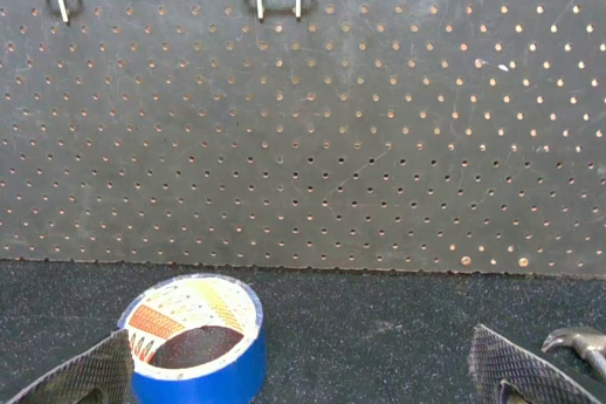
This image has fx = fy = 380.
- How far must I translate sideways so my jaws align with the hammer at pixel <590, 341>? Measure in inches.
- Right 7.8 in.
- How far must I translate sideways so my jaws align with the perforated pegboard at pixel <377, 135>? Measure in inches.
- Right 2.2 in.
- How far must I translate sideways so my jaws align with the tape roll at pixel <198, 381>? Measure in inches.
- Left 2.3 in.
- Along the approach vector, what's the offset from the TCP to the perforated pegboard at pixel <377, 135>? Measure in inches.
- 8.9 in.
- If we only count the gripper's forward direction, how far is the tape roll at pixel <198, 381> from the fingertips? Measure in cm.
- 6.6 cm.
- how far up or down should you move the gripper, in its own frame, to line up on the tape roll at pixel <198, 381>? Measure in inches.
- Down 4.1 in.
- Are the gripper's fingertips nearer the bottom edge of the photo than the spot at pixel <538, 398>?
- No.
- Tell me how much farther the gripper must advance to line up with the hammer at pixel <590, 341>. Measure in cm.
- 12.2 cm.
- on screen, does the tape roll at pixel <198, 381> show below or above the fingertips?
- Below.
